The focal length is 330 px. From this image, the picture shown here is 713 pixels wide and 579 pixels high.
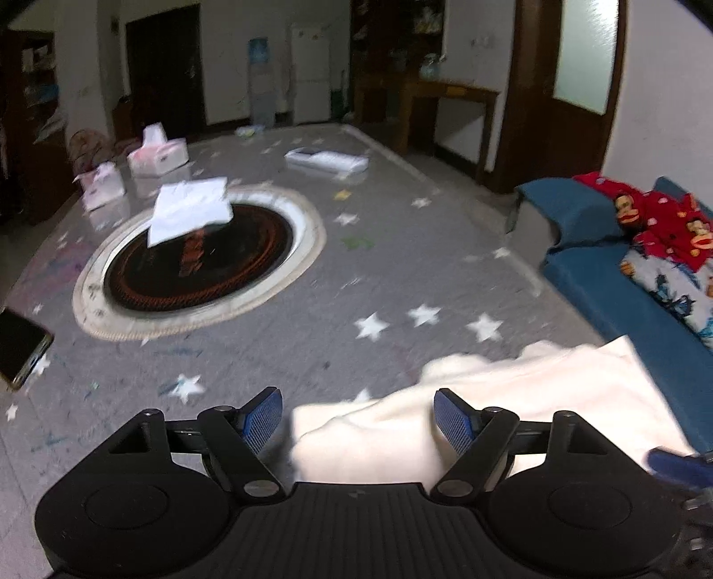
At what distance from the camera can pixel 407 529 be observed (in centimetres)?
5.0

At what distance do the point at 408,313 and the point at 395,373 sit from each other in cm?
6.0

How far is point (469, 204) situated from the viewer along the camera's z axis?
6.599 feet

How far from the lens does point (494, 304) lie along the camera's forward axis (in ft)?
0.89

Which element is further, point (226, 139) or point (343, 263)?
point (226, 139)

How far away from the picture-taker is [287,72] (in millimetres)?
3423

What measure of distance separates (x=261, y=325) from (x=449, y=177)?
2.51 m

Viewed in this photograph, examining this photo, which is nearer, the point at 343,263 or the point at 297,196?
the point at 343,263

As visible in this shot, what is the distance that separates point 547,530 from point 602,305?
975mm

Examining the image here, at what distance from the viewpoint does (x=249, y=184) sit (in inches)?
18.39

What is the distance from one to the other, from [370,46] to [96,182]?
419.8cm

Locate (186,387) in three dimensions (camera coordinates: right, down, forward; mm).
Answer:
(-118, 51, 201)

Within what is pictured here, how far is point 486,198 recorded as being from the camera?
2121mm

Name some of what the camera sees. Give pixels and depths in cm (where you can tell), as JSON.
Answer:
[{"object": "folded white cloth", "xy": [189, 213], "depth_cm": 39.0}, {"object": "blue sofa", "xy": [624, 290], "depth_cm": 81.0}, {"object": "round black cooktop", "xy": [200, 262], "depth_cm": 31.6}, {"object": "white remote", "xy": [327, 160], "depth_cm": 50.5}, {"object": "phone", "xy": [20, 347]}]

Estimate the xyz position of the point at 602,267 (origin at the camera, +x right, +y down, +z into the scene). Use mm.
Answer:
(818, -156, 884)

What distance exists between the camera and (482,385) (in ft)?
0.56

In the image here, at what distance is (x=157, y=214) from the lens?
0.39 metres

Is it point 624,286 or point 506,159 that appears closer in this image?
point 624,286
